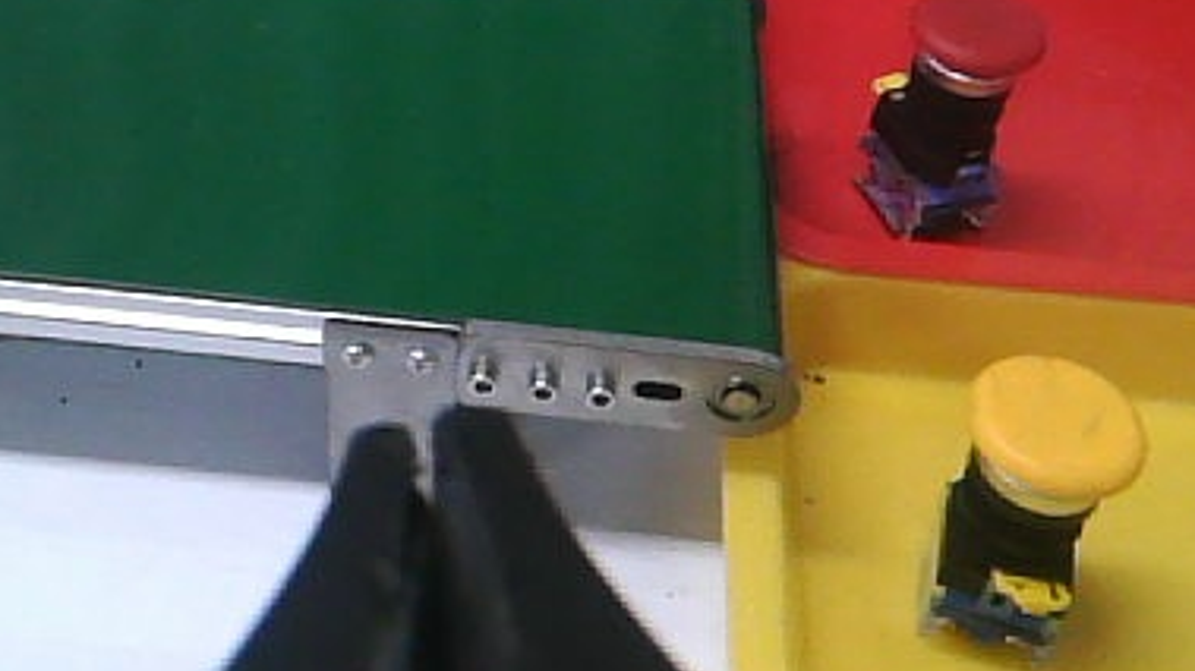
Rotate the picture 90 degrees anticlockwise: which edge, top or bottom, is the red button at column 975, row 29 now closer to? top
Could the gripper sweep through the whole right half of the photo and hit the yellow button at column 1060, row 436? yes
